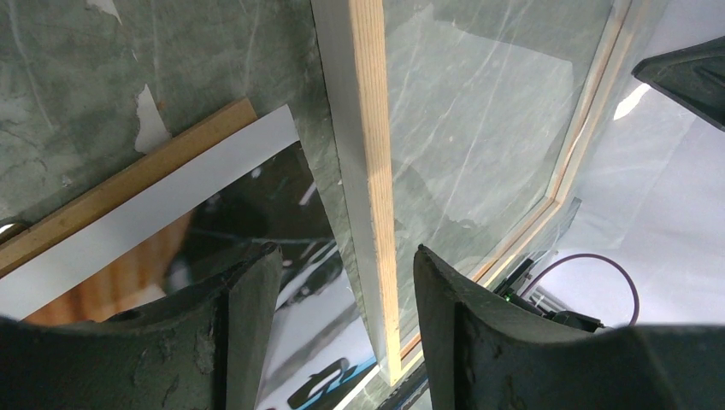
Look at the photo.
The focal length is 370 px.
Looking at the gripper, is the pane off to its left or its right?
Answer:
right
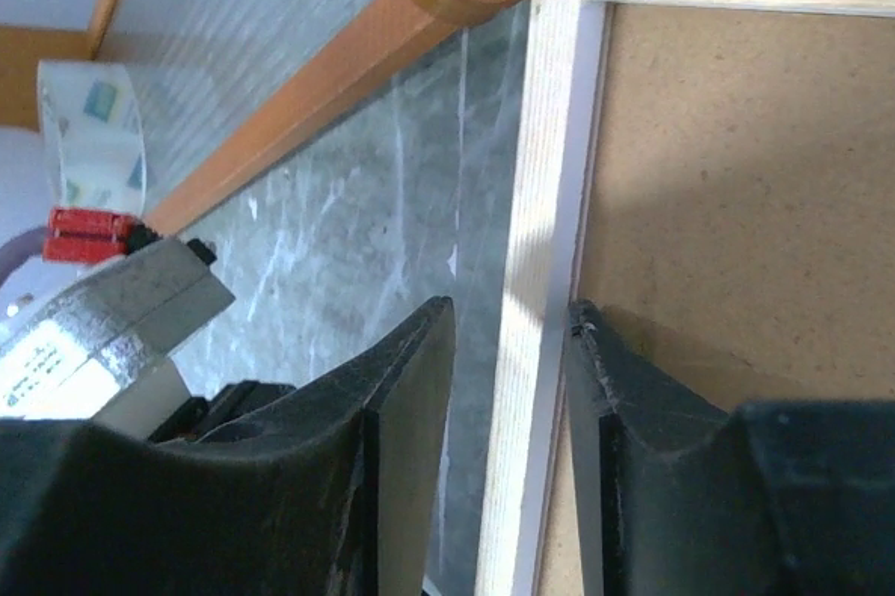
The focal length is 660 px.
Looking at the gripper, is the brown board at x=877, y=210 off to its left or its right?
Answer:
right
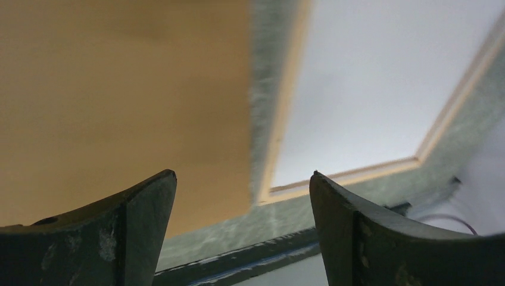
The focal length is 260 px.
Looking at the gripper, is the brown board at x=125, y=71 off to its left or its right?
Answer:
left
